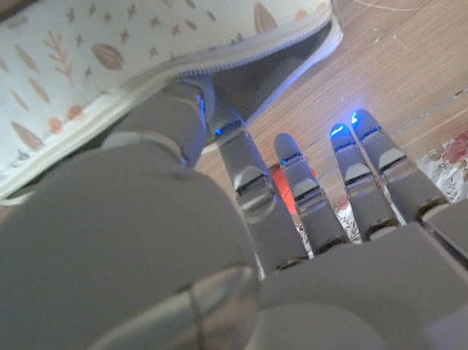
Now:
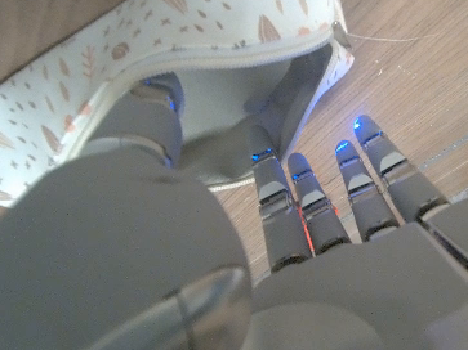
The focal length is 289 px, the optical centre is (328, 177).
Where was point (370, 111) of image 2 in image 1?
[360, 79]
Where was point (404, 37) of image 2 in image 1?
[405, 7]
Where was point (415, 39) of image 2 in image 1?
[415, 9]
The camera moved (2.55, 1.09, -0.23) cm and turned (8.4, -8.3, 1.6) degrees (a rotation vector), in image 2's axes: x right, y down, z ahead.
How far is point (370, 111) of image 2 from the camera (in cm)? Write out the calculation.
In image 1: (360, 79)
Lens distortion: small, but non-square pixels can throw off triangulation
Estimated depth: about 25.8 cm
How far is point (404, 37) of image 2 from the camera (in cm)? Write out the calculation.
In image 1: (405, 7)
Lens distortion: small, but non-square pixels can throw off triangulation
Estimated depth: about 20.2 cm
